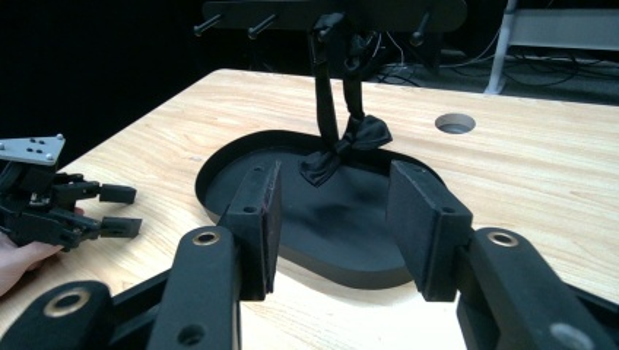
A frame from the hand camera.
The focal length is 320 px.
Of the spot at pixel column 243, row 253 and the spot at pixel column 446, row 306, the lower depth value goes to the spot at pixel column 243, row 253.
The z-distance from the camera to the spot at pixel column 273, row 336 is 25.6 centimeters.
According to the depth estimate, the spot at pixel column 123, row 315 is 6.2 centimeters from the camera.
